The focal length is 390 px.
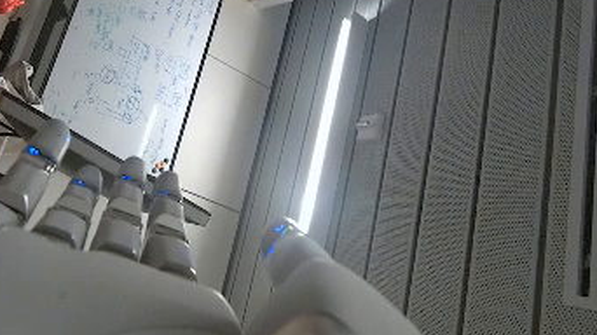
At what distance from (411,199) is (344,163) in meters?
0.41

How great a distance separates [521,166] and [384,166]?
0.50 metres

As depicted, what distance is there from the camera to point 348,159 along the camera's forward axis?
203.4 cm

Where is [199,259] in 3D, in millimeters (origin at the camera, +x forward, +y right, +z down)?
(2371, -623, 535)

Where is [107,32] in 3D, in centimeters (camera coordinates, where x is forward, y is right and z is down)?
(178.8, -96.8, -64.5)

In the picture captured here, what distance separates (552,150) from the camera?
1.43 metres

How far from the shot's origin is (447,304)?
59.14 inches

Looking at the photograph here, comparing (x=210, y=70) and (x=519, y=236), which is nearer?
(x=519, y=236)

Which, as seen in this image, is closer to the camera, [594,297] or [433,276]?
[594,297]

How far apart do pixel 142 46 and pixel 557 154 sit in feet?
5.66

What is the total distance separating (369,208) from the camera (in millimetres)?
1853

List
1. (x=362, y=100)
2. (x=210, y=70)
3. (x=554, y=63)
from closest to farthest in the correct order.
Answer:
(x=554, y=63), (x=362, y=100), (x=210, y=70)

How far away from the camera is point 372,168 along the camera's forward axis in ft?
6.26

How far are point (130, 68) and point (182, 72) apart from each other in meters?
0.30

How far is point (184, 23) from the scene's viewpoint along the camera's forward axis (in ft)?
6.74

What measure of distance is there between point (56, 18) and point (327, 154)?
4.873 ft

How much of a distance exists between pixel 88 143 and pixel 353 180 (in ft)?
5.09

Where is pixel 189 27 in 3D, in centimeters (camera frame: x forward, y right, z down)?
(207.6, -61.0, -73.1)

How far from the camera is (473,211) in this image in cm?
153.5

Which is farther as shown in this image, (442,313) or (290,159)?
(290,159)

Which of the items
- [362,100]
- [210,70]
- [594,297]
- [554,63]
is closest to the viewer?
[594,297]

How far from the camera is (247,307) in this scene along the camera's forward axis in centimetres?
225.4

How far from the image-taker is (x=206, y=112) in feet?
7.87
